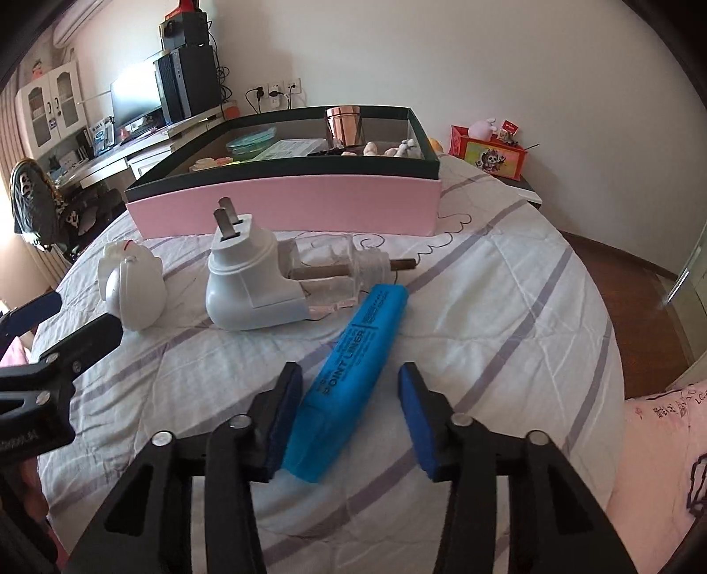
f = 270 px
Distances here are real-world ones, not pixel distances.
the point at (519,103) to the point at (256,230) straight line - 1478mm
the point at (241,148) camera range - 281mm
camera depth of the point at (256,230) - 124mm
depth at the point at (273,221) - 198mm
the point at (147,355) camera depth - 131mm
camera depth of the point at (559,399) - 103mm
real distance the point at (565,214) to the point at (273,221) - 1815mm
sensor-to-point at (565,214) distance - 1232mm
